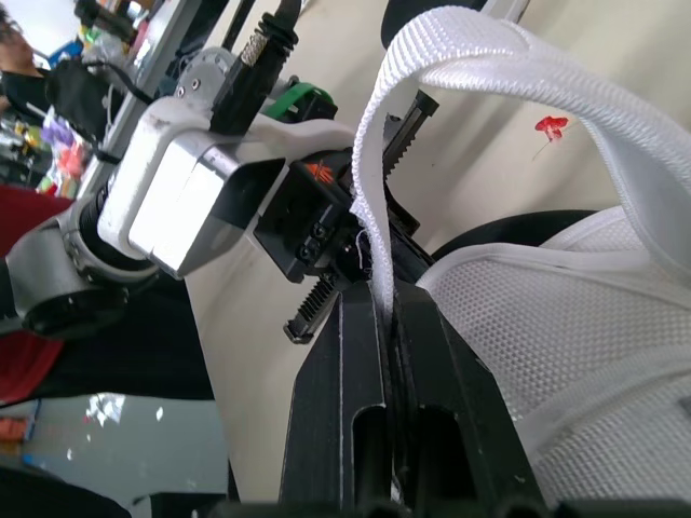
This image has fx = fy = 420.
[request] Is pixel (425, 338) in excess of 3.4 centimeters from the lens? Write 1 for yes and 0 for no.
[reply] 1
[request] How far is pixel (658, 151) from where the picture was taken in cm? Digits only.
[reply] 6.8
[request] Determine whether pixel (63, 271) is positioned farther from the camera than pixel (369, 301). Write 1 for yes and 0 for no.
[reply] 1
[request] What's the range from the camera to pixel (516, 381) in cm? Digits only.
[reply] 10.1
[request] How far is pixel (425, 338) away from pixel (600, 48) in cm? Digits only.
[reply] 18.0
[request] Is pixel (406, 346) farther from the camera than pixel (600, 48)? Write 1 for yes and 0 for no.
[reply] 0
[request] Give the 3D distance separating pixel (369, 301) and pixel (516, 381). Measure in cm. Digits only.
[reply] 4.7
